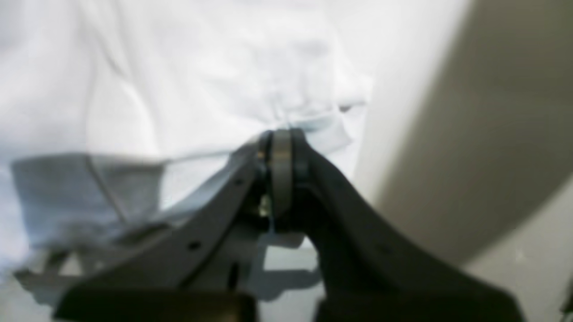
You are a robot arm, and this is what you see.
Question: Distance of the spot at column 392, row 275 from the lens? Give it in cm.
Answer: About 6.1 centimetres

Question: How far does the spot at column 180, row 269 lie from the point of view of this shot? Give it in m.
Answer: About 0.062 metres

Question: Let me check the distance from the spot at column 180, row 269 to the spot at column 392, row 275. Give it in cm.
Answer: About 5.4 centimetres

